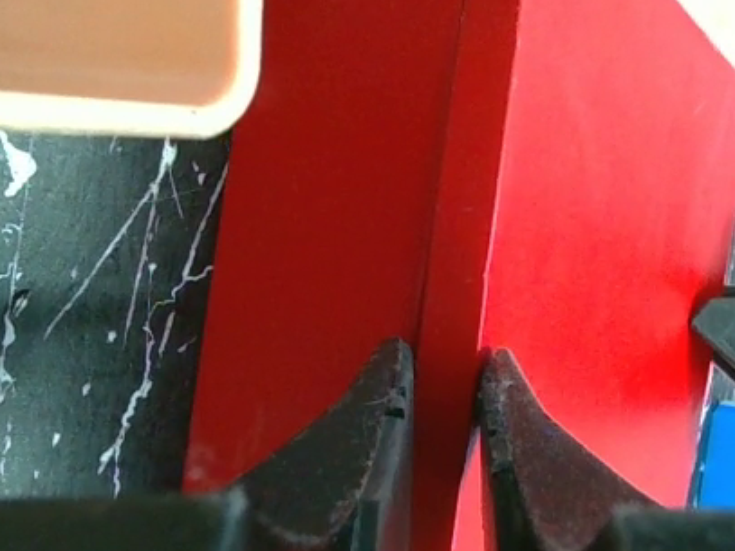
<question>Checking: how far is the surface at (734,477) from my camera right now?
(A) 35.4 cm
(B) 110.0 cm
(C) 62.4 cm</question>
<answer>C</answer>
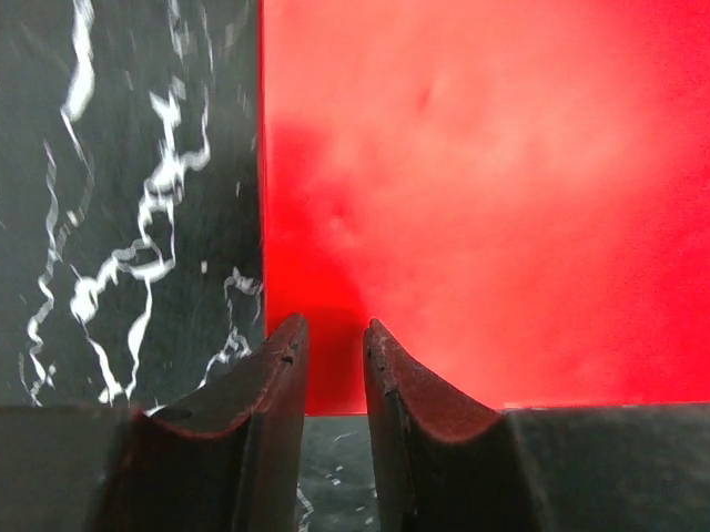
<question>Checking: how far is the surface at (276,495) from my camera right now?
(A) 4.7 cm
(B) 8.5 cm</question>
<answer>B</answer>
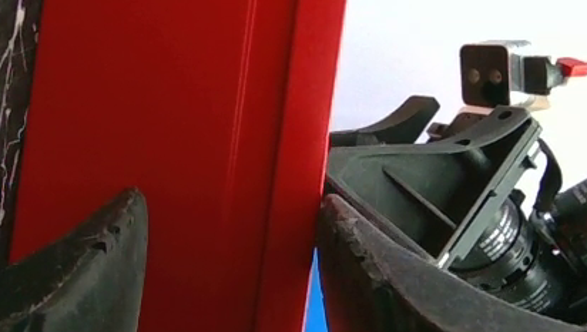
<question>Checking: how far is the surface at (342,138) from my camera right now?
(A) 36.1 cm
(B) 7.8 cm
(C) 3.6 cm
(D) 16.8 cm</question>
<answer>A</answer>
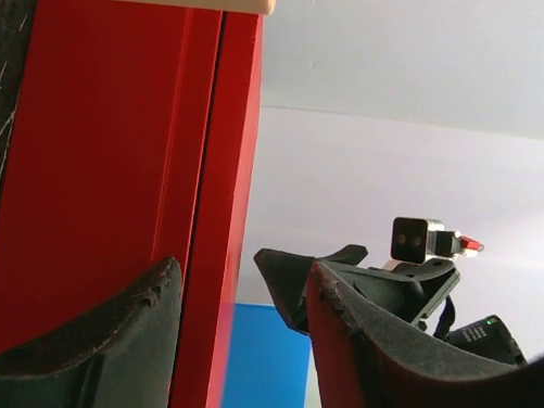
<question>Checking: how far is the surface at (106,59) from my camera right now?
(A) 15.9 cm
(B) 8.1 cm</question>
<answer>A</answer>
